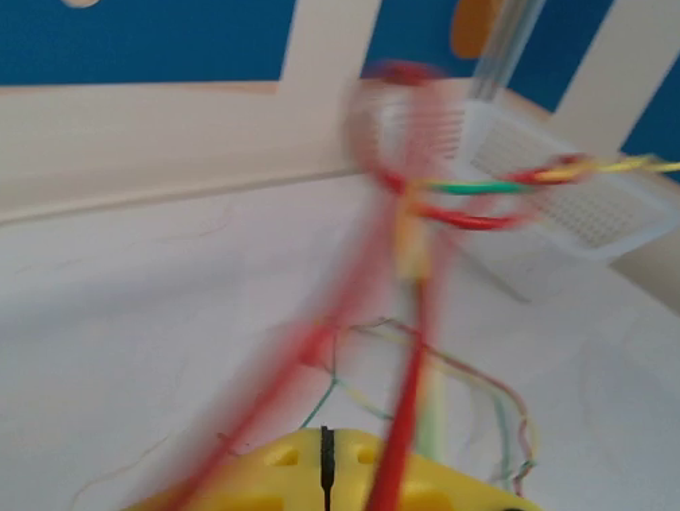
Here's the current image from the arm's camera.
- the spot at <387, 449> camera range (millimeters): 81
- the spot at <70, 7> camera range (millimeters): 446
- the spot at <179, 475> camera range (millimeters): 349
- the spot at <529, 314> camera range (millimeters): 603
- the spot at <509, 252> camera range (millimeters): 598
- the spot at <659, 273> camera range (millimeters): 741
